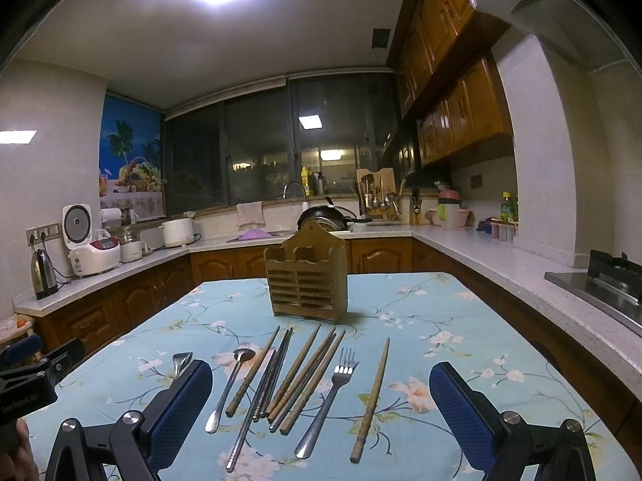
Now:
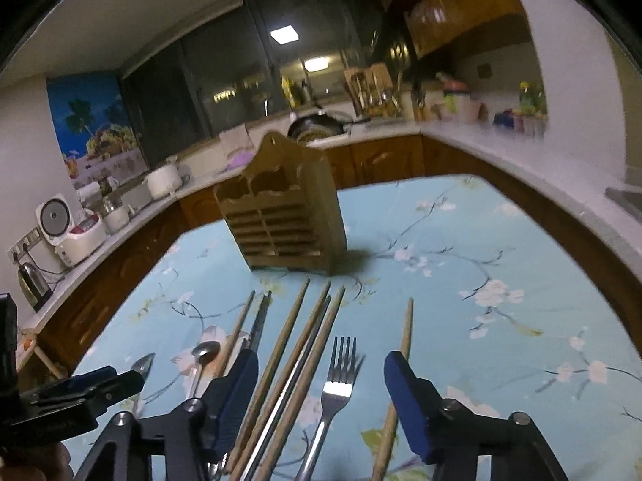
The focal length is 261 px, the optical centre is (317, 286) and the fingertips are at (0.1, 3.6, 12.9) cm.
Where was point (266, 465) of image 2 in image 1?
[295, 411]
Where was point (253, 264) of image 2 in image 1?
[278, 310]
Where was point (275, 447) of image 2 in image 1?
[301, 402]
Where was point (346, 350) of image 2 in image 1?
[348, 357]
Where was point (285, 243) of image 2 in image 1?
[309, 297]
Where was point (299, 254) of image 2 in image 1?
[317, 306]
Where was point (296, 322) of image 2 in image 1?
[313, 344]
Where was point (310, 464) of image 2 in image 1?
[326, 409]
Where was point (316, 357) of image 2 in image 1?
[327, 361]
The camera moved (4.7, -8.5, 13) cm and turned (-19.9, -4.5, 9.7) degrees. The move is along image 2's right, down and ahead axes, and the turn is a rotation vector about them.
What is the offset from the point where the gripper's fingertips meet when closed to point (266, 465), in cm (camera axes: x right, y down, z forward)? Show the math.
Same point in image 1: (295, 411)
Lens distortion: too large to triangulate
Estimated depth: about 14.5 cm
Right of the camera: about -3.5 cm
Down from the camera: about 12.2 cm
From the fingertips = (right, down, depth) - fingertips = (-3.5, 12.2, 14.5) - (0.1, 3.6, 12.9) = (-3.6, 8.6, 1.6) cm
Between the fingers? no
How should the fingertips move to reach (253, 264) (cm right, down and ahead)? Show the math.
Same point in image 1: (278, 310)
Lens distortion: small
Without the rotation = (278, 310) rotated by (19.9, 4.5, -9.7) degrees = (295, 223)
Shift in x = 295 - 253 = 42 px
Pixels from centre = 295 - 317 = -22 px
Depth = (focal length * move right - pixels from centre * move ahead) / shift = (261 * 4.7 - (-22) * 13) / 42 = (1226.7 - (-286)) / 42 = 1512.7 / 42 = 36.0 cm
Right of the camera: about -9.0 cm
Down from the camera: about -3.2 cm
From the fingertips = (right, down, depth) - fingertips = (-9.0, -3.2, 36.0) - (0.1, 3.6, 12.9) = (-9.1, -6.8, 23.1) cm
Between the fingers? no
